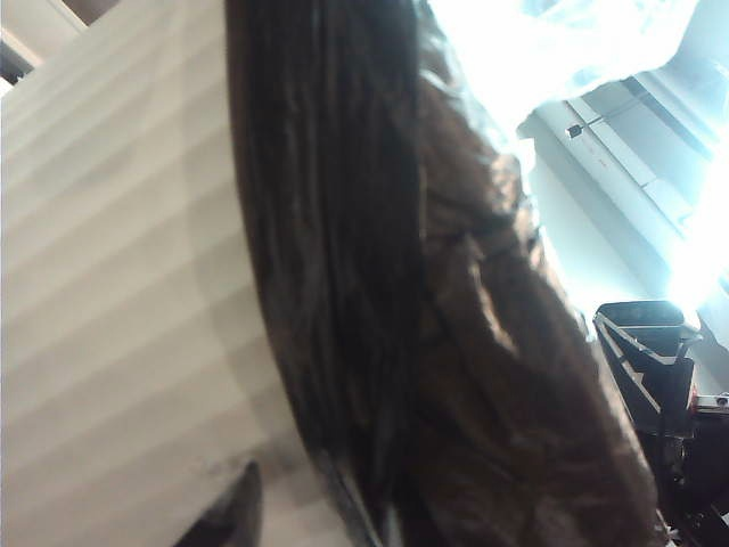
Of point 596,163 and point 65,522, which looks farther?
point 596,163

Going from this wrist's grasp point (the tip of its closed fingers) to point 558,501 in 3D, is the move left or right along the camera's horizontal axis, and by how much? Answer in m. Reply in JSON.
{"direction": "right", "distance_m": 0.039}

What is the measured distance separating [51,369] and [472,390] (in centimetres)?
8.9

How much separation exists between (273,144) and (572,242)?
5680mm

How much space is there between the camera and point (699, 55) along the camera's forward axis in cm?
384.0

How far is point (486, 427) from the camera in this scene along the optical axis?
0.270ft

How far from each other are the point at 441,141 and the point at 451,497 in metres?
0.058

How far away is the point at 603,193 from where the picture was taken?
544.8 cm

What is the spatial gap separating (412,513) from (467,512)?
11 mm

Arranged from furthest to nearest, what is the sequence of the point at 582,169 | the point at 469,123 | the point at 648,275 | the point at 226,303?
the point at 582,169
the point at 648,275
the point at 226,303
the point at 469,123

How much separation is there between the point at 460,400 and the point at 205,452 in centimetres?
5.3

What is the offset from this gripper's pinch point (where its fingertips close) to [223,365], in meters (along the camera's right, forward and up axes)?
(-0.020, 0.007, 0.020)

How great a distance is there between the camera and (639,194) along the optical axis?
446.5 cm

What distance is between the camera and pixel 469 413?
82mm

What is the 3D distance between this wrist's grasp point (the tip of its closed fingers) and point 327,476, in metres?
0.005

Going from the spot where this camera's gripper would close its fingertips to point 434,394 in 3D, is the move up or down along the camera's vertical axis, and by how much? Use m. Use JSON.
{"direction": "up", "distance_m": 0.019}

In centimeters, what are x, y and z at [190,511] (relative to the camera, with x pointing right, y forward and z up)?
(-3.6, 10.3, -4.7)

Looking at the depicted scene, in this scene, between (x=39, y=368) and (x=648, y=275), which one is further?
(x=648, y=275)

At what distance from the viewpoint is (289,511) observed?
100 millimetres

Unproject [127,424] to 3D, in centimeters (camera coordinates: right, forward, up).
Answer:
(-5.0, 10.6, -3.0)

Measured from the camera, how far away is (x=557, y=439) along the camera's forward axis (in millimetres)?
81

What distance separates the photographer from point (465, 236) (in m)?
0.079

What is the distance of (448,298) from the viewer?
3.11 inches

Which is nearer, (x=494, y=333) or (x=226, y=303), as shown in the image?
(x=494, y=333)

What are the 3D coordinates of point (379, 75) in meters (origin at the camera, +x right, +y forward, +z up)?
(0.001, 0.076, 0.029)

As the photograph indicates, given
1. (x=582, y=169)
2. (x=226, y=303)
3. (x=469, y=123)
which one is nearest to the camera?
(x=469, y=123)
